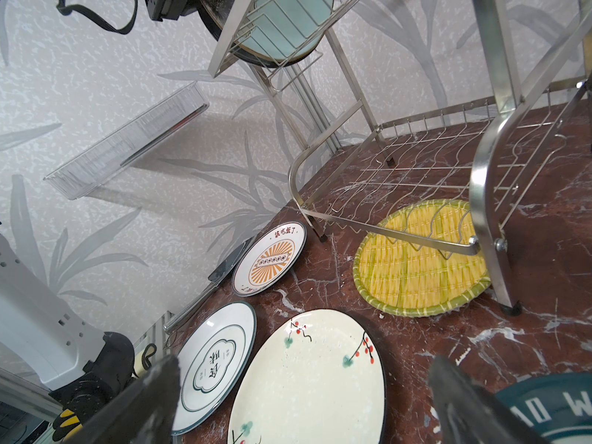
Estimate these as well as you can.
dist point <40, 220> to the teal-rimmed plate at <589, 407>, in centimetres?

about 88.0 centimeters

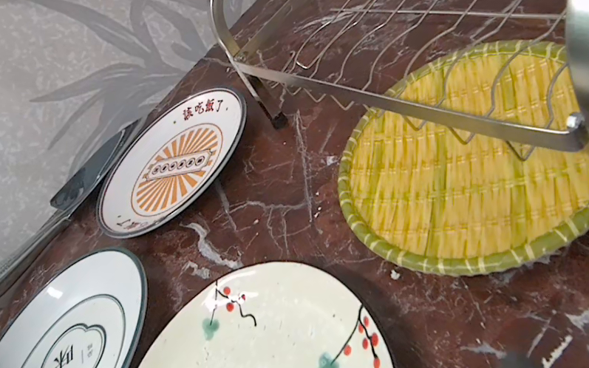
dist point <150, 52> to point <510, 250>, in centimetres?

about 64.0 centimeters

